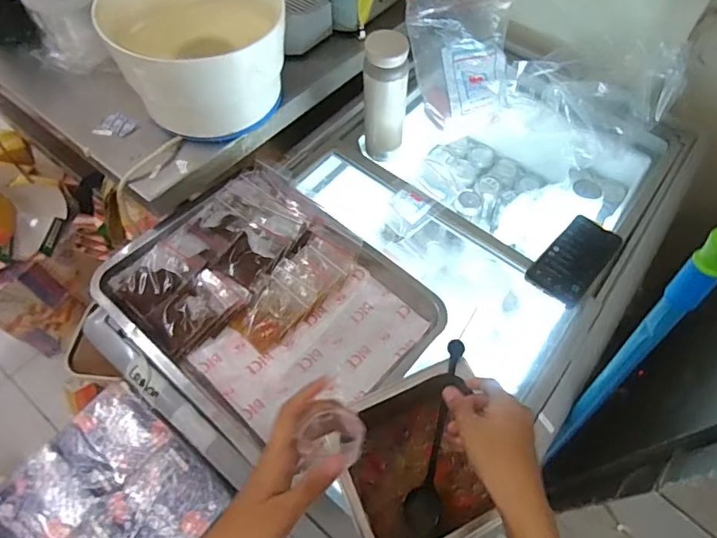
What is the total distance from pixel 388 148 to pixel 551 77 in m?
0.31

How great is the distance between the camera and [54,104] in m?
0.77

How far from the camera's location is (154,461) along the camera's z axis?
101.5 centimetres

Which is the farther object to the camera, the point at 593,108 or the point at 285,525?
the point at 593,108

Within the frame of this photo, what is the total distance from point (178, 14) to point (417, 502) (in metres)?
0.67

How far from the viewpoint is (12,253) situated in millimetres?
1262

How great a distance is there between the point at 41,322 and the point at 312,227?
3.483 feet

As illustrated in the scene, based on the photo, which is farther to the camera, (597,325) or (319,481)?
(597,325)

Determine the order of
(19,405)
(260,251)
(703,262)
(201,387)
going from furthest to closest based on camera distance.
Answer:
(19,405), (260,251), (201,387), (703,262)

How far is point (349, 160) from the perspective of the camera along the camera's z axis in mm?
882

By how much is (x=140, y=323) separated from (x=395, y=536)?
406 mm

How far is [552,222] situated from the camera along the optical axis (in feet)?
2.92

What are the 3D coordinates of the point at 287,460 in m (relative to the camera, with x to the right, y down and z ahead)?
(-0.050, 0.136, 0.373)

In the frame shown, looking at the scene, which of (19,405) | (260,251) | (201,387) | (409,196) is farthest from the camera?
(19,405)

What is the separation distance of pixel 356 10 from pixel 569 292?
55.5cm

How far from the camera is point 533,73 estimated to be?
0.83 meters

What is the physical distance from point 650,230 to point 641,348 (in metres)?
0.37

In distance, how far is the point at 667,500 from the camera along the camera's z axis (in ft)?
1.52

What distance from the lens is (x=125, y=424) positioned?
104.2 cm

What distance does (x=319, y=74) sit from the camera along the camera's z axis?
0.82 metres

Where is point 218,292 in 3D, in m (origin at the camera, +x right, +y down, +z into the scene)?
(-0.184, 0.028, 0.681)

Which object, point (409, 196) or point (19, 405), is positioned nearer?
point (409, 196)

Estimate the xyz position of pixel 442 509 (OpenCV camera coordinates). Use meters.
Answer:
(0.090, 0.249, 0.532)
